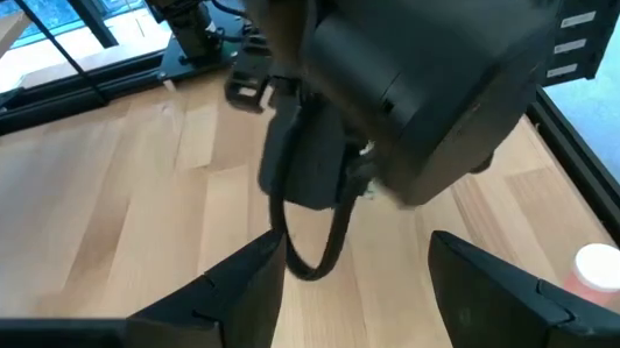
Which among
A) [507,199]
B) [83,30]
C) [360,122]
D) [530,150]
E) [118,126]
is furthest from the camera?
[83,30]

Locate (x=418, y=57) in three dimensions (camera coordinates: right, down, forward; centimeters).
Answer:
(3.0, -3.2, 10.2)

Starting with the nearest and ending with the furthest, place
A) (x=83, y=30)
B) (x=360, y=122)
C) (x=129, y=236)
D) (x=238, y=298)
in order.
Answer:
(x=238, y=298) → (x=360, y=122) → (x=129, y=236) → (x=83, y=30)

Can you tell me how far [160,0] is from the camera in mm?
462

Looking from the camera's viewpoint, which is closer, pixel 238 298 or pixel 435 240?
pixel 238 298

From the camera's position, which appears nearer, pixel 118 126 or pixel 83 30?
pixel 118 126

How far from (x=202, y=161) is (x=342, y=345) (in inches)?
10.40

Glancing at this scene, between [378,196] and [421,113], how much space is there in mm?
243

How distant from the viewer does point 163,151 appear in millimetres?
468

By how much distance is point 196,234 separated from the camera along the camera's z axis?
371mm

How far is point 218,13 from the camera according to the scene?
1.869ft

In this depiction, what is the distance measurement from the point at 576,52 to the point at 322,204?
57.1 cm

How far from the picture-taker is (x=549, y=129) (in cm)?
33.9

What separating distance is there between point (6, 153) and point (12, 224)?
0.543 feet

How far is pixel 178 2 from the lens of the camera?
1.584 feet

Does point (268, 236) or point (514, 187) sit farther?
point (514, 187)

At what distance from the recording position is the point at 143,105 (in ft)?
1.807

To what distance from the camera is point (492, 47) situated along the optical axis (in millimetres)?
91

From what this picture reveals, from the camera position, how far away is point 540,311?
5.8cm

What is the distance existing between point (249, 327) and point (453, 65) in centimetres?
7.9

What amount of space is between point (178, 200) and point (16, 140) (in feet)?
1.154

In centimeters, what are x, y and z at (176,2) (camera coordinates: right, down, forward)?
(-16.6, -21.3, 48.1)

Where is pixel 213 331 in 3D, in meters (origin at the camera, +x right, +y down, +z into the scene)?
(-0.014, 0.024, 0.057)
